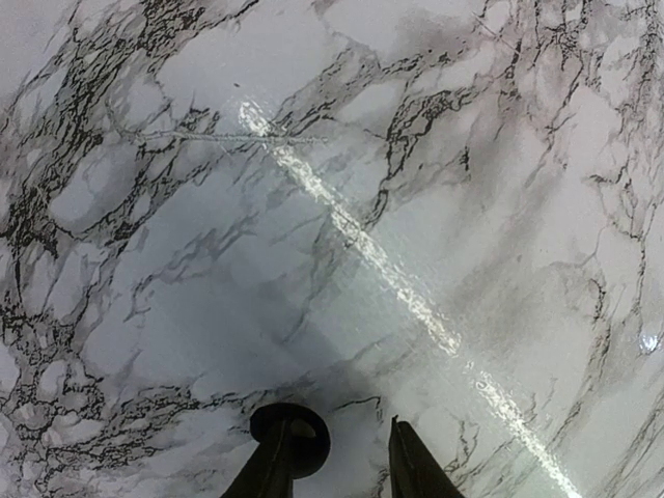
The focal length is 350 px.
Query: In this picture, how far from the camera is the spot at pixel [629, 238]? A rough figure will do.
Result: I'd estimate 12 cm.
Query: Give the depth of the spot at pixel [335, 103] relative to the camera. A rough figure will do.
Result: Estimated at 10 cm.
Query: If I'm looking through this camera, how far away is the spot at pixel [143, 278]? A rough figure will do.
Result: Roughly 10 cm.
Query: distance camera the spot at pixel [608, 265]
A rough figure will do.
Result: About 12 cm from the camera.
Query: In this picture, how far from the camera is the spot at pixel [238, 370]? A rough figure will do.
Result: The depth is 10 cm.
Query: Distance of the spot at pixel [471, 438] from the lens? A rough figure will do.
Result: Its depth is about 11 cm.
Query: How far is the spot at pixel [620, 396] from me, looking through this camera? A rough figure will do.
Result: Roughly 12 cm.
